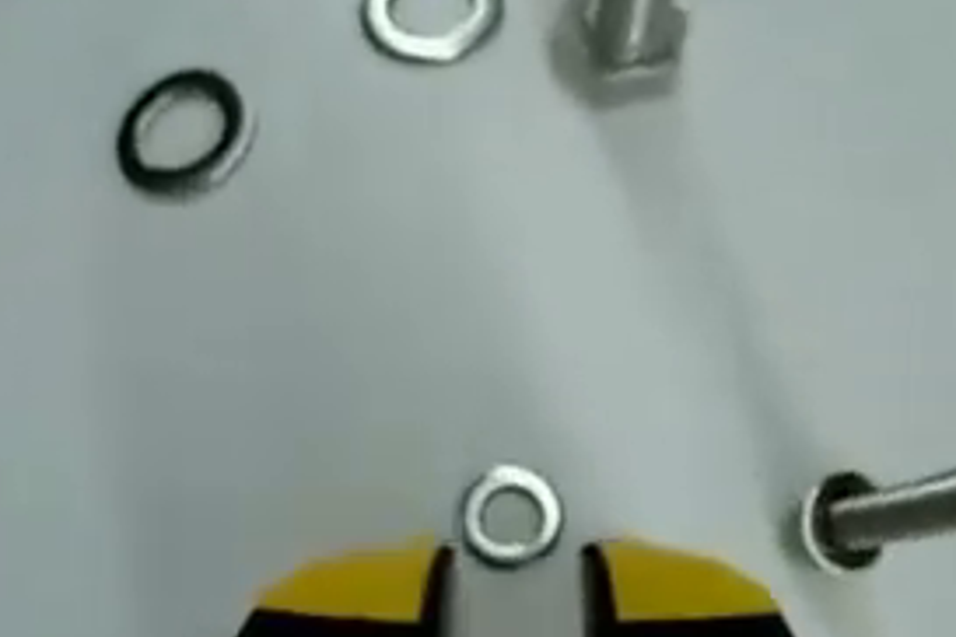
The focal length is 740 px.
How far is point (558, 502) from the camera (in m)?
0.131
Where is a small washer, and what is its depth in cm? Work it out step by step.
Location: (513, 512)
Edge pixels: (460, 518), (562, 518)
Apparent size = 562 − 460 = 102 px
True size ≈ 1.9 cm
Depth = focal length × true size / apparent size = 740 × 1.9 / 102 = 13.8 cm
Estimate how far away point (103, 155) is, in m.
0.168
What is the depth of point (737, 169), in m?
0.162
